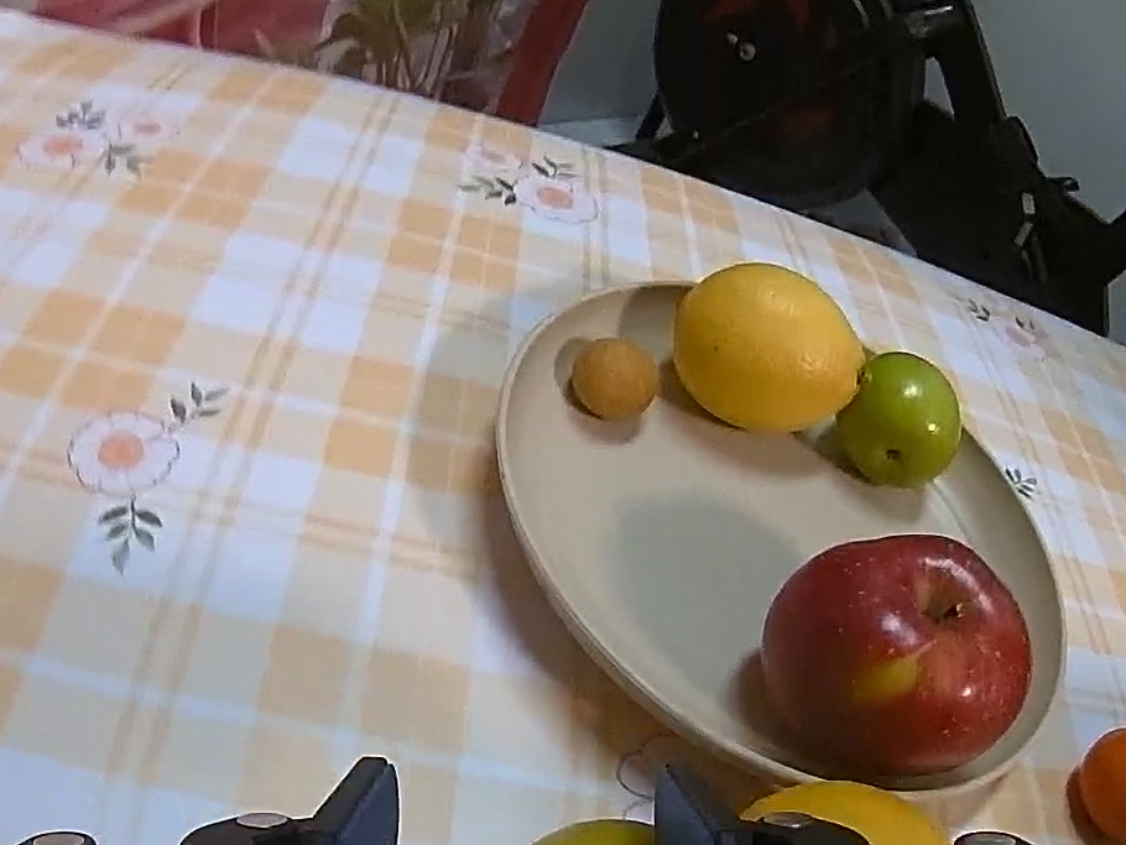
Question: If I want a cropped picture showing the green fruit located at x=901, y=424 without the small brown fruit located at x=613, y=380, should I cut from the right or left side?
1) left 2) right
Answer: 1)

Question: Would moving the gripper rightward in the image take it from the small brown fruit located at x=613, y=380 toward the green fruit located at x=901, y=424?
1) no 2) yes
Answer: 2)

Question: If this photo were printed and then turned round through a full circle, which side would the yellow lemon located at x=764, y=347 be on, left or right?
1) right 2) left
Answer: 1)

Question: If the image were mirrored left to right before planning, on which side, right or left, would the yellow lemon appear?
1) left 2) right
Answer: 1)

